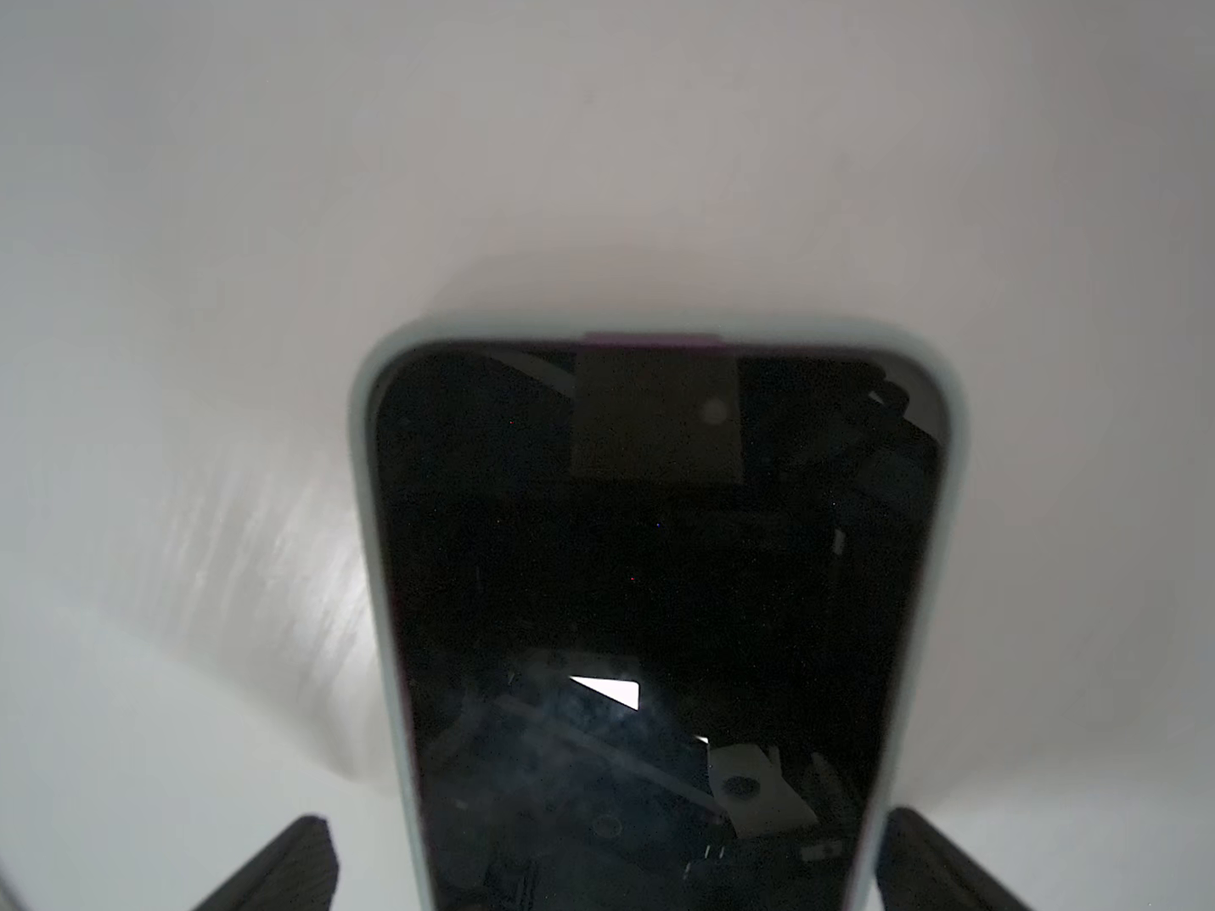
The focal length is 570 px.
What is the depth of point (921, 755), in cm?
9.7
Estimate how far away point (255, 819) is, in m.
0.113
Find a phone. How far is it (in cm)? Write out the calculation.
Position in the image: (655, 557)
Edge pixels: (383, 662), (911, 662)
Span in the image = 911 − 383 = 528 px
Real span ≈ 8.5 cm
Distance from the camera = focal length × real span ÷ span in the image = 570 × 8.5 ÷ 528 = 9.2 cm
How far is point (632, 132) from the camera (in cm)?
6.7
